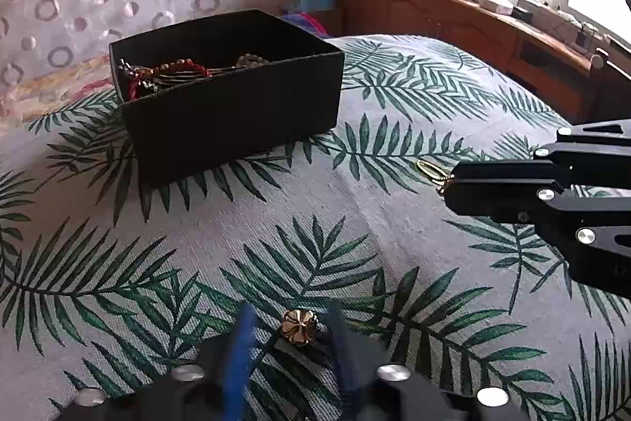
(1) Tell me the distance from the viewpoint to the open black box @ [232, 115]. In inches, please.
Solution: The open black box @ [232, 115] sits 6.6 in from the camera.
(2) Quick check: how far is the open black box @ [232, 115] from the small round gold-coloured ornament @ [301, 325] in inches?
Solution: Measured in 3D, the distance from the open black box @ [232, 115] to the small round gold-coloured ornament @ [301, 325] is 4.4 in.
(3) is the small round gold-coloured ornament @ [301, 325] thinner than 1 in across
(yes/no)
Solution: yes
(4) Which one's nearer, the small round gold-coloured ornament @ [301, 325] or the grey cloth @ [195, 206]?
Solution: Comparing how far the small round gold-coloured ornament @ [301, 325] and the grey cloth @ [195, 206] are from the camera, the nearer is the small round gold-coloured ornament.
